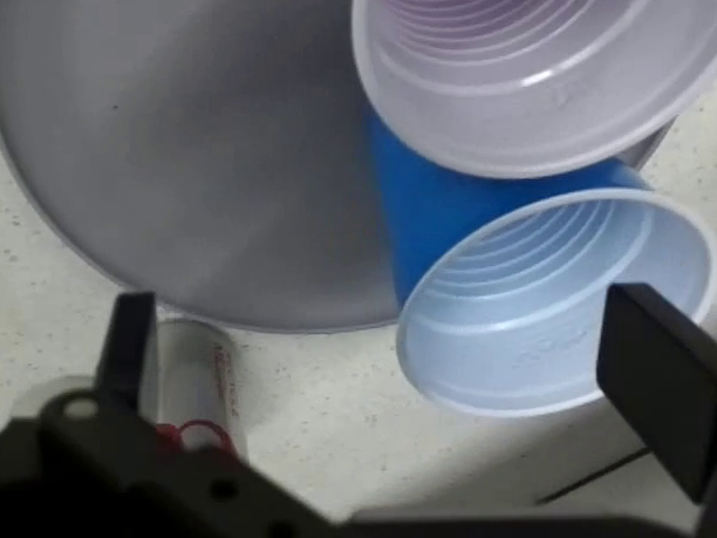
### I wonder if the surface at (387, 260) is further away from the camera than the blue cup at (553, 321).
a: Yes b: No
a

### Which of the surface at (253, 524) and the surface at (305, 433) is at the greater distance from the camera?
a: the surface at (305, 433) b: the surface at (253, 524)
a

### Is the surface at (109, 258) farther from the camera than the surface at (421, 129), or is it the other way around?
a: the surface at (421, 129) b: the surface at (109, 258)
b

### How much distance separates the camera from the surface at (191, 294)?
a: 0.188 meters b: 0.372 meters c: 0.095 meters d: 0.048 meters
b

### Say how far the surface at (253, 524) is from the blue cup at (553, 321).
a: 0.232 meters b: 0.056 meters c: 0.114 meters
a

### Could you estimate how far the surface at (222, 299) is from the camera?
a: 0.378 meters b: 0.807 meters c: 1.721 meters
a

